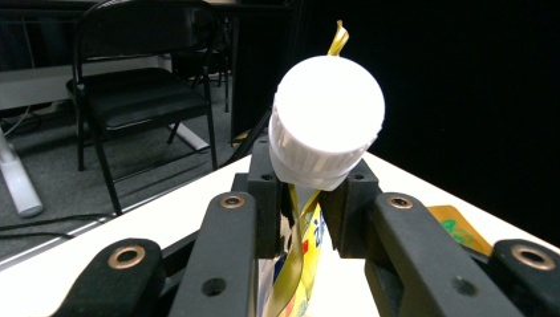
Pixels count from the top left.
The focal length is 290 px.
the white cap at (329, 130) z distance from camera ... 65 millimeters
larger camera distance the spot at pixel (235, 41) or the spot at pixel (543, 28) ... the spot at pixel (235, 41)
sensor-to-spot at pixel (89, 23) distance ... 676 millimeters
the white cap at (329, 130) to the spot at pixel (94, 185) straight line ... 1390 millimeters
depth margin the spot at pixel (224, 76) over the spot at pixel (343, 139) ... 2243 millimeters
